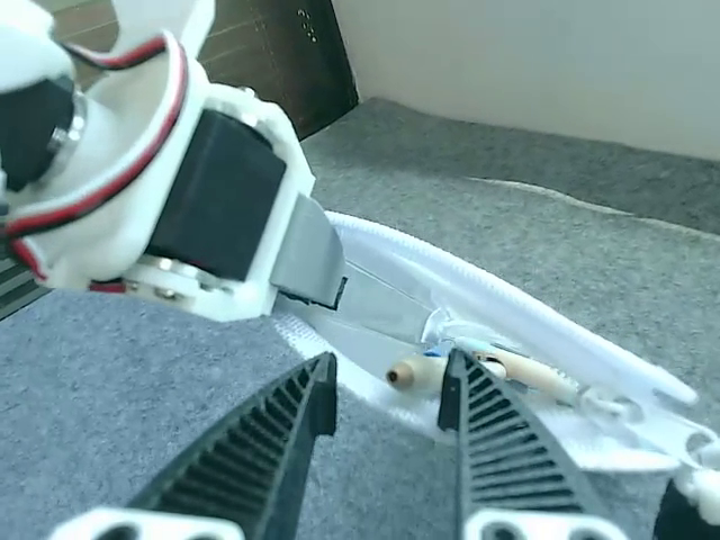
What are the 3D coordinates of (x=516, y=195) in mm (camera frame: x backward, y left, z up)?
(-429, -120, 64)

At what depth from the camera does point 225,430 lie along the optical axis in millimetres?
97

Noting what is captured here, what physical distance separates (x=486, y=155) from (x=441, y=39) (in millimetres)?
164

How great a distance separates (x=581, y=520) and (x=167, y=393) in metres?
0.341

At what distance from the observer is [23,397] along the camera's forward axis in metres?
0.400

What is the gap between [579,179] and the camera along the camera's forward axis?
42.2 cm

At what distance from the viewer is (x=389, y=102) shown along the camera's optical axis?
0.647 meters

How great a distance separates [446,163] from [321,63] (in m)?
0.290

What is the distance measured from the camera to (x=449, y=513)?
0.821 feet

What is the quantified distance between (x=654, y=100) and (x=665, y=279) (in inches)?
7.41

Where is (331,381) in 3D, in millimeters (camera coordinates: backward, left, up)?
(-124, 11, -27)

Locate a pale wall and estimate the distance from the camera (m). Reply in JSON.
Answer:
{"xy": [539, 57], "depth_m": 0.484}

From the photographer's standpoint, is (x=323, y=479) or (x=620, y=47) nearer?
(x=323, y=479)

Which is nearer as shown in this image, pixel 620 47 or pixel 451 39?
pixel 620 47

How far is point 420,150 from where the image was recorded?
1.750 feet

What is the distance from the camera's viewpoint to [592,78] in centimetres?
45.6

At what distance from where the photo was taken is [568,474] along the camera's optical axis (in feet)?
0.286

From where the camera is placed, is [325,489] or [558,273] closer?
[325,489]
